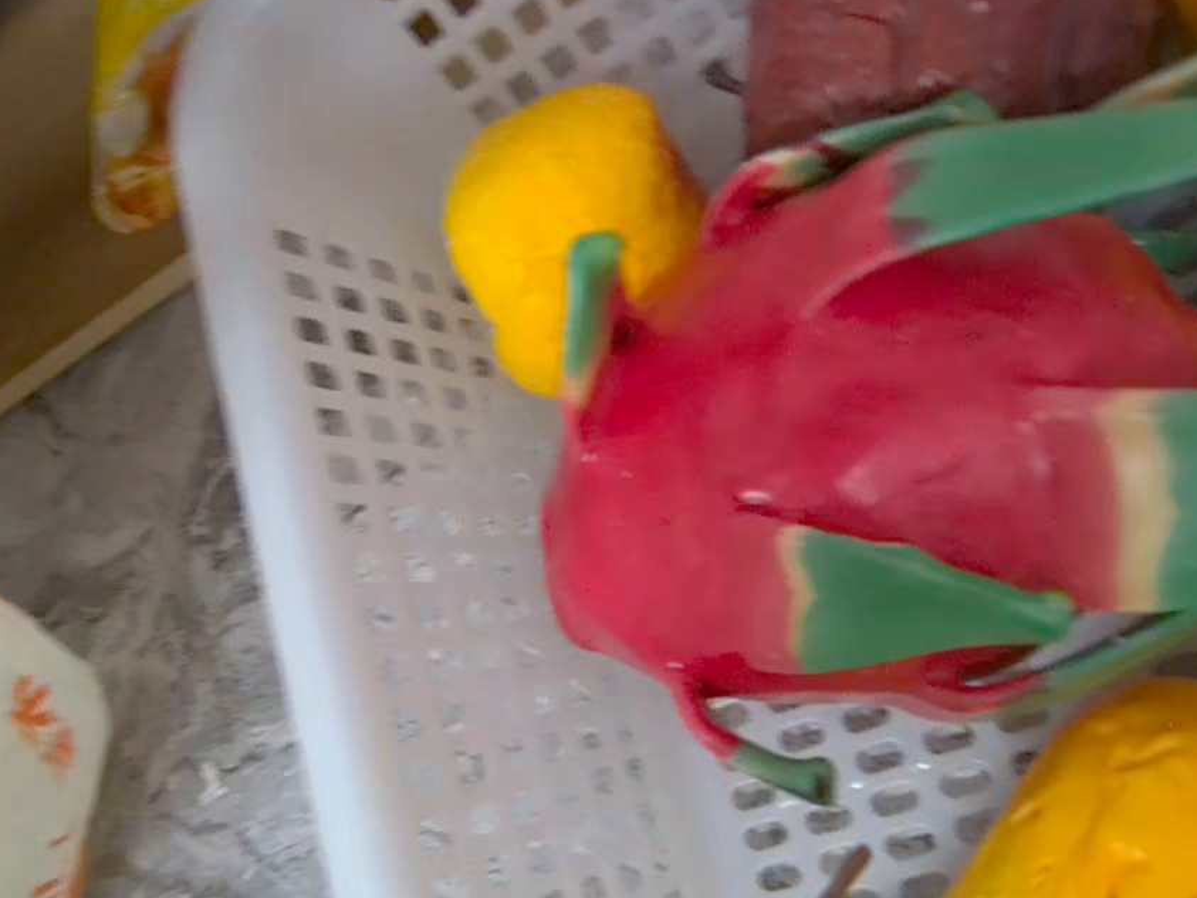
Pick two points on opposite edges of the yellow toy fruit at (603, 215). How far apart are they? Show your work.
True span ≈ 5.5 cm
Edge pixels: (468, 290), (687, 170)
Span in the image = √((687 - 468)² + (290 - 170)²) = 250 px
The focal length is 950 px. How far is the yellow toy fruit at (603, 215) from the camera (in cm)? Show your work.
Depth = focal length · true span / span in the image = 950 · 5.5 / 250 = 20.9 cm
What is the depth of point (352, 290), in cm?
22.3
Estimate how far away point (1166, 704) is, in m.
0.170
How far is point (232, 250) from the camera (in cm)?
20.4
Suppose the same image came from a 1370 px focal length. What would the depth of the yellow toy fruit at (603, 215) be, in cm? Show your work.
Depth = focal length · true span / span in the image = 1370 · 5.5 / 250 = 30.1 cm
